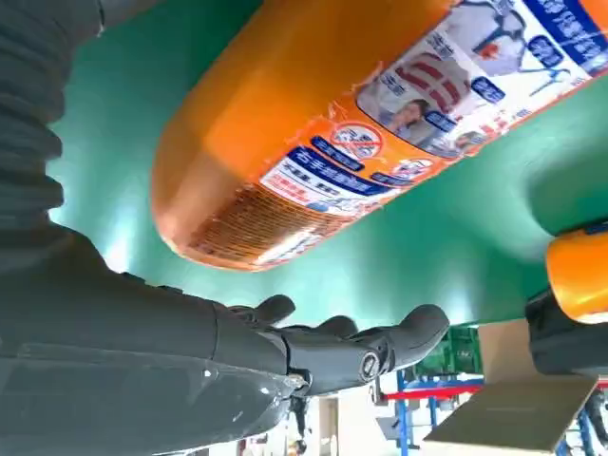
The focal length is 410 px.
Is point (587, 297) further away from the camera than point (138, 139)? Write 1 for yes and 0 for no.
1

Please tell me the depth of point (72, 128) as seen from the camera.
Point (72, 128) appears at a camera distance of 24.6cm.

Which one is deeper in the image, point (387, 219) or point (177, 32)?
Checking point (177, 32) against point (387, 219), the farther from the camera turns out to be point (387, 219).

